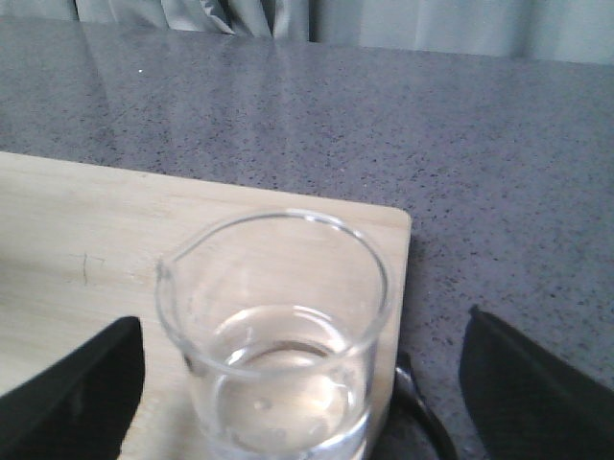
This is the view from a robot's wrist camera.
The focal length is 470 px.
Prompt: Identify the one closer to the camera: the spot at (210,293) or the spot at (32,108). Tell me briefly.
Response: The spot at (210,293) is closer to the camera.

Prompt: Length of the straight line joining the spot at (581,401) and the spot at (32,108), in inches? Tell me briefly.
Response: Looks like 15.7 inches.

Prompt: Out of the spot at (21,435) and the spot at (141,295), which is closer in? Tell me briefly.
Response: I'd say the spot at (21,435).

